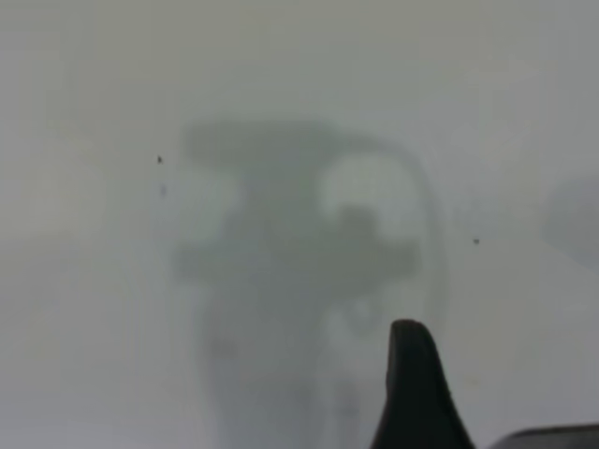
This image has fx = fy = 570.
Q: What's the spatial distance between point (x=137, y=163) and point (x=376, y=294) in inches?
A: ~7.2 inches
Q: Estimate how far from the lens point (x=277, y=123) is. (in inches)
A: ~14.8 inches
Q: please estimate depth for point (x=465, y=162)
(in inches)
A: ~14.9 inches
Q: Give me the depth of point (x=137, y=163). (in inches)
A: ~14.8 inches
